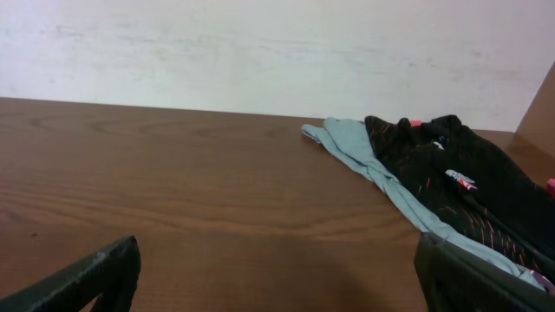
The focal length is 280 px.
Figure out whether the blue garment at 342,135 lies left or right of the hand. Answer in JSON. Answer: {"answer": "right"}
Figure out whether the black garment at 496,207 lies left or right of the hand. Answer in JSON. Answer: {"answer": "right"}
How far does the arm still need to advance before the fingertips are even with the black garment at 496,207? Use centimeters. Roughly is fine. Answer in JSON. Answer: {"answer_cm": 22}
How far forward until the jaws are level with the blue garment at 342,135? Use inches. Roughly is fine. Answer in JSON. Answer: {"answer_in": 16}
